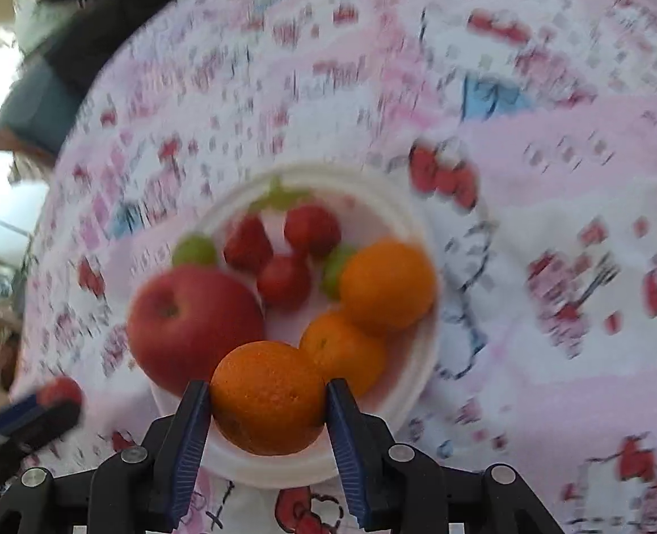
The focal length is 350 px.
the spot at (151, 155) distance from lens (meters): 0.332
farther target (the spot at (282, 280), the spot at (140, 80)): spot at (140, 80)
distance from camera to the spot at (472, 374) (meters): 0.152
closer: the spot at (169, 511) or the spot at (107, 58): spot at (169, 511)
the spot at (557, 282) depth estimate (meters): 0.148
